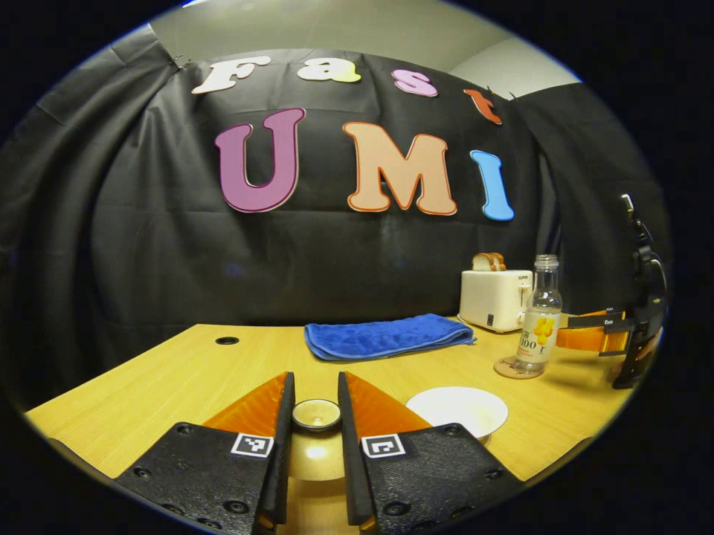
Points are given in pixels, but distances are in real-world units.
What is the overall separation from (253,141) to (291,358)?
0.629 meters

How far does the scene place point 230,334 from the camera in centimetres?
49.4

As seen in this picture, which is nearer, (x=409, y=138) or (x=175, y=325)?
(x=175, y=325)

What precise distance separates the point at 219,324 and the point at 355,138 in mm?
705

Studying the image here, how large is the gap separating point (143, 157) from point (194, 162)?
178 millimetres

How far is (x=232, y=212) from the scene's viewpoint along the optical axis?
1.783 feet

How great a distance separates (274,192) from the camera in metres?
0.535

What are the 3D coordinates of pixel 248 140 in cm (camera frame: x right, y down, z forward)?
(-28.6, -41.3, 52.7)

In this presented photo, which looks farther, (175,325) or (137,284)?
(175,325)

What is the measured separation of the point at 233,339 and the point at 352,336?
0.265m

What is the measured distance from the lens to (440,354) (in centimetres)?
39.9

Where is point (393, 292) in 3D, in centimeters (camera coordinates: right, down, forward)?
(10.0, 7.7, 64.5)

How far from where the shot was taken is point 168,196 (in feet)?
1.575

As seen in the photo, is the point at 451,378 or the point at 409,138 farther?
the point at 409,138

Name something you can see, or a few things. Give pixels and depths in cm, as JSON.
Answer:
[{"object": "teacup lid", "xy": [316, 414], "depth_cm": 9.0}]

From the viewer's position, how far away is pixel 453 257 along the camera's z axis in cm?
66.0

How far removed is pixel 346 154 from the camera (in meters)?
0.583

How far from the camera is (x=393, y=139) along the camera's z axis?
0.606 metres
